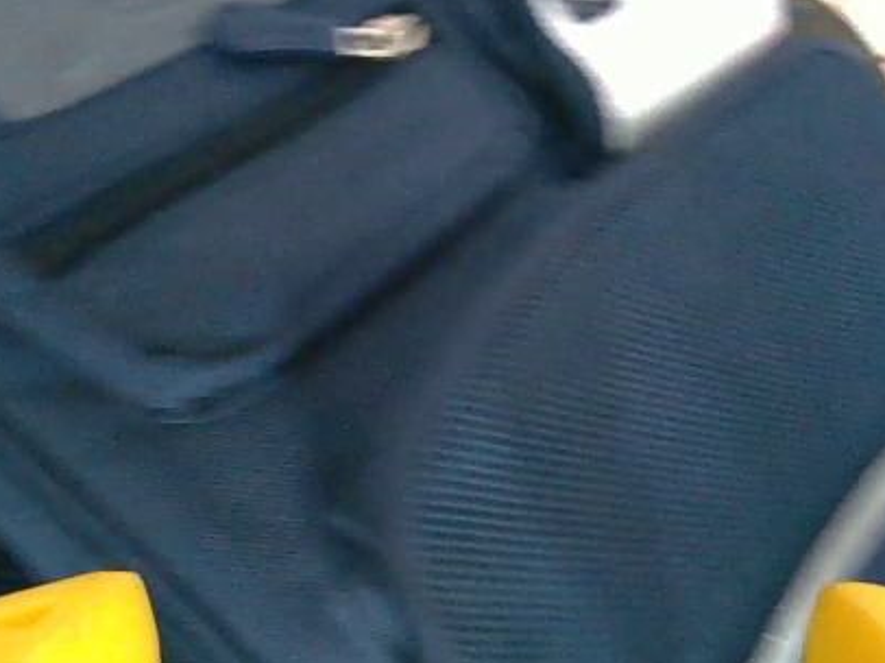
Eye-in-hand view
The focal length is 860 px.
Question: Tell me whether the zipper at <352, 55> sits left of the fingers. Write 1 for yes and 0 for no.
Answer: 1

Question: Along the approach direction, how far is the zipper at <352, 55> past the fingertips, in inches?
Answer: 5.2 inches

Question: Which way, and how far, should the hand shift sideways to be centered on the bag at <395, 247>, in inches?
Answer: left 0.7 inches

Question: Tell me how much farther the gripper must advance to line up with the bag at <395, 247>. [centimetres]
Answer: 9.6 centimetres

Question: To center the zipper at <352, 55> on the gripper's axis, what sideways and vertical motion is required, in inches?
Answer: left 1.2 inches; up 1.5 inches

